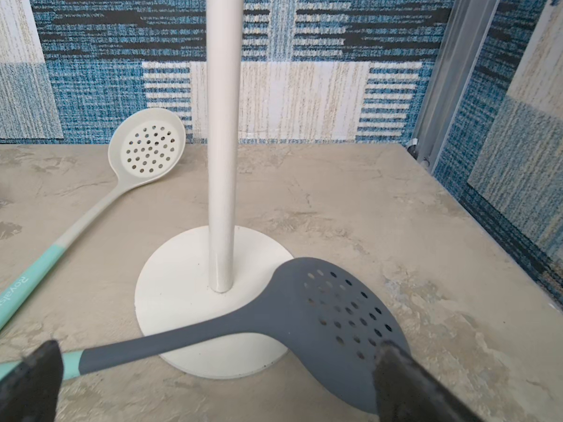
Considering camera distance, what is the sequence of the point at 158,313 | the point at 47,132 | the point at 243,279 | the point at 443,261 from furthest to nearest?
the point at 47,132 → the point at 443,261 → the point at 243,279 → the point at 158,313

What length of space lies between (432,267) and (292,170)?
0.186 meters

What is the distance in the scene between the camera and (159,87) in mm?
436

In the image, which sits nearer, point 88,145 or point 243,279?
point 243,279

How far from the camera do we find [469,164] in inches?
18.42

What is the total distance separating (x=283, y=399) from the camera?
0.214m

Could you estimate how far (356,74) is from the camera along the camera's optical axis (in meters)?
0.469

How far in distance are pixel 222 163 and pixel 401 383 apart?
0.139 m

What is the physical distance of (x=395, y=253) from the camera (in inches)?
12.88

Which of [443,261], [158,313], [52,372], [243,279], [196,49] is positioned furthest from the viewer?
[196,49]

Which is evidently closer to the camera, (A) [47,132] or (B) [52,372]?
(B) [52,372]

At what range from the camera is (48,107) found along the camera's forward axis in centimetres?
42.2

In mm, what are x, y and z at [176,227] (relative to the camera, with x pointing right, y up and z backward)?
(-111, -16, -320)

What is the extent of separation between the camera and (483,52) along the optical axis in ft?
1.435

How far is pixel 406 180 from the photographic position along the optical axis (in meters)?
0.429

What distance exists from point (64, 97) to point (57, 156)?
0.095 meters

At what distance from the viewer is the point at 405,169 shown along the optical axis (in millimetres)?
451

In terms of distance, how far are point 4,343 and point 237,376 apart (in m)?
0.170

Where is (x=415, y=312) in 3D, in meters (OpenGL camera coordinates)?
(0.100, -0.072, -0.280)

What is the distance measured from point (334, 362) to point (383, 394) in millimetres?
91

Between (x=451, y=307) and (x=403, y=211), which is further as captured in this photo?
(x=403, y=211)

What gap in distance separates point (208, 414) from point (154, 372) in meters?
0.044

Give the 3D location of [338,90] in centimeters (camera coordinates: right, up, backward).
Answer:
(7.9, 16.6, -47.8)
